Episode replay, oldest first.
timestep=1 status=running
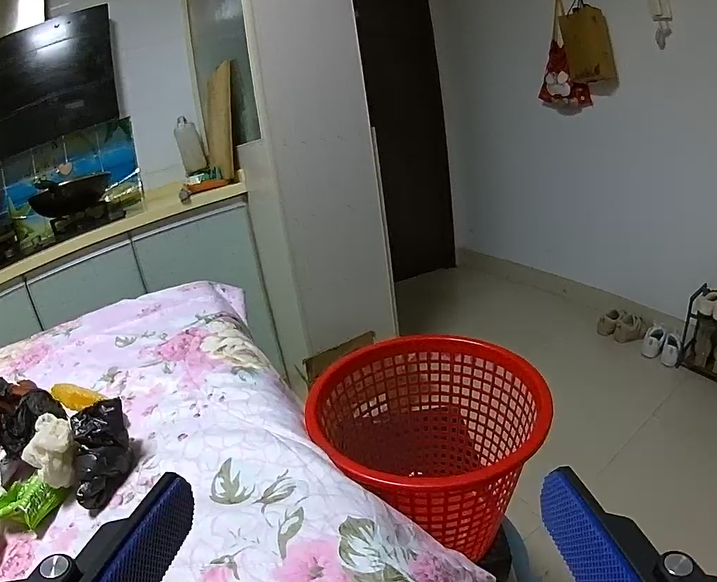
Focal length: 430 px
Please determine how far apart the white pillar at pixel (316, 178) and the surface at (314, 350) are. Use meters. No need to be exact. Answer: About 0.5 metres.
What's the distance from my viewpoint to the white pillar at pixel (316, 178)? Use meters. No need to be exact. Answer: About 1.1 metres.
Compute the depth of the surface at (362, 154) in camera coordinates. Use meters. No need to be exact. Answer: About 1.2 metres.
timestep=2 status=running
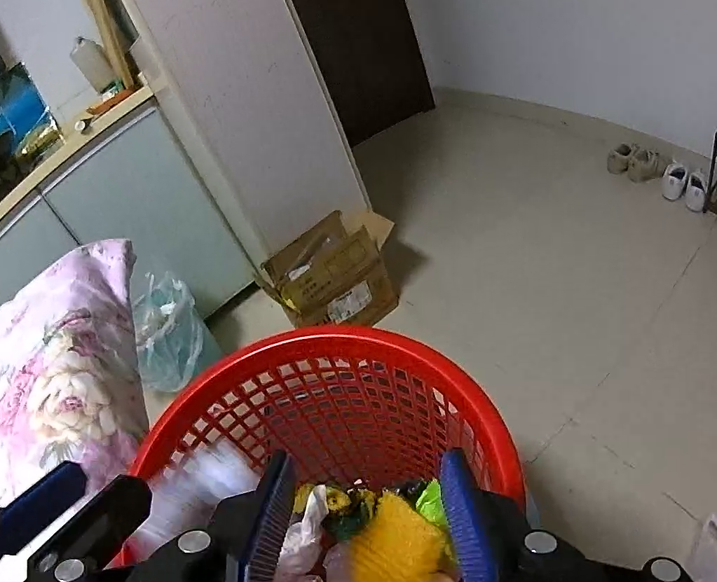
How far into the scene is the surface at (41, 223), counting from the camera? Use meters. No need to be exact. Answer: About 0.9 metres.
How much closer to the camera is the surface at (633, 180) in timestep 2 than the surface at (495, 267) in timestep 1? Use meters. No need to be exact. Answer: 1.1 metres.
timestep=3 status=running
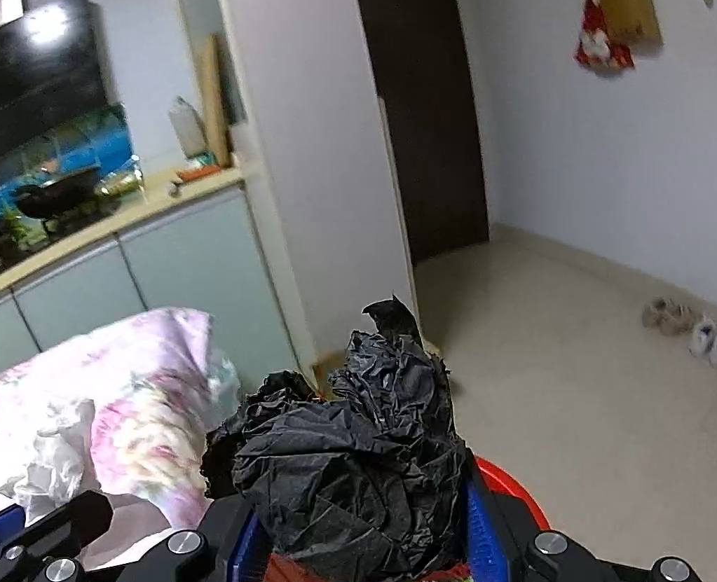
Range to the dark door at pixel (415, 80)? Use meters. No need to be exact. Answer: About 1.9 metres.
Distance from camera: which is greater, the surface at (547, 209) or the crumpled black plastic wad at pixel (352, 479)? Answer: The surface at (547, 209).
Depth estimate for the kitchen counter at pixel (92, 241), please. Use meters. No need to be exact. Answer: About 1.0 metres.
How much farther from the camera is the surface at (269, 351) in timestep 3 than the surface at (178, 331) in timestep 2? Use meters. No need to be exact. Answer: 0.3 metres.
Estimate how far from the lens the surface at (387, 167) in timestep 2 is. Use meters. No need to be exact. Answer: About 1.8 metres.
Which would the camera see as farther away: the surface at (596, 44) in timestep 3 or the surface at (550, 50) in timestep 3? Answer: The surface at (550, 50) in timestep 3.
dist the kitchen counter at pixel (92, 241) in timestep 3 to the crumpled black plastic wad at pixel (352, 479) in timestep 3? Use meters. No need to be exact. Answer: About 1.2 metres.
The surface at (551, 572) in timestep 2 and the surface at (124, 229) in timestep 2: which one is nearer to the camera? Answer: The surface at (551, 572) in timestep 2.
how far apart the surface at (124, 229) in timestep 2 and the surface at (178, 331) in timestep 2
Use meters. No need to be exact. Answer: About 0.3 metres.
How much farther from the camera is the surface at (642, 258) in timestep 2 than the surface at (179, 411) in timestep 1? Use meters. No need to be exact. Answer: 0.7 metres.
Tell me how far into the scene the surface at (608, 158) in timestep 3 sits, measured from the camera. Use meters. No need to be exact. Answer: About 1.6 metres.
